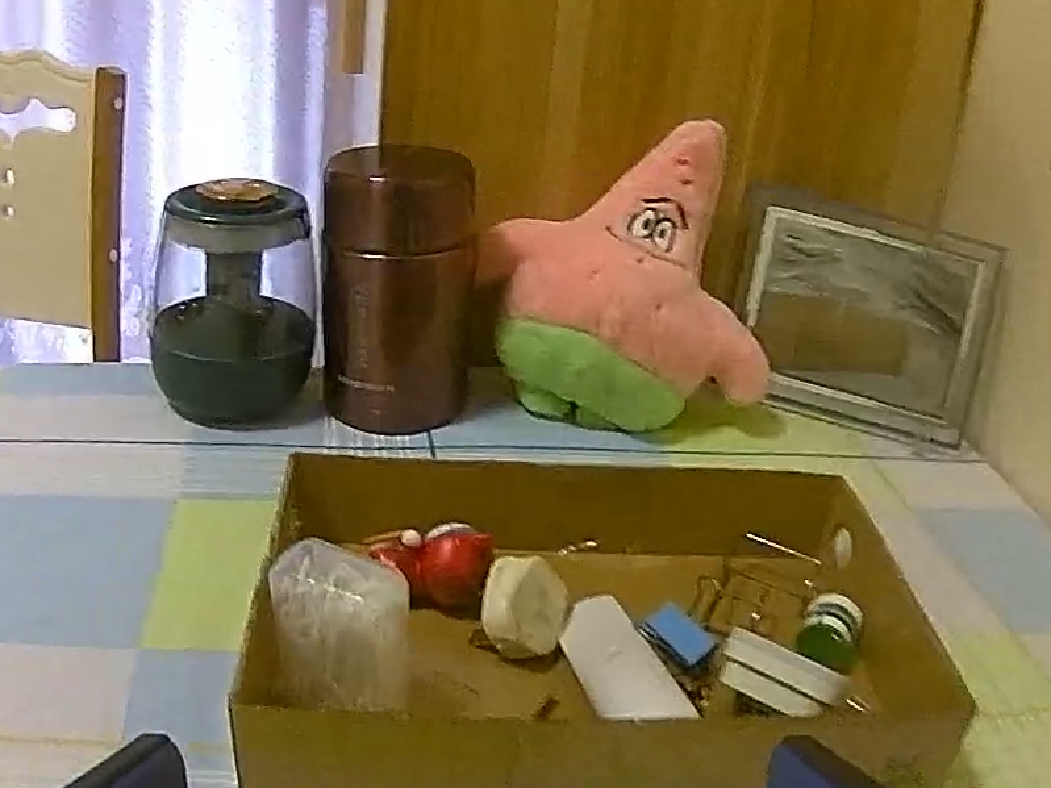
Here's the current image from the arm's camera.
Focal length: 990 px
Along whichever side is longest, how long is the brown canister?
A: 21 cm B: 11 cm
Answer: A
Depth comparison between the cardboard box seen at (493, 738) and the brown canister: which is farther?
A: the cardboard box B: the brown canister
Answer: B
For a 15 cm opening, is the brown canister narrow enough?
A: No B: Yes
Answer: B
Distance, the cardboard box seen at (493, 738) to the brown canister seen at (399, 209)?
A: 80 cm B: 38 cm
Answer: B
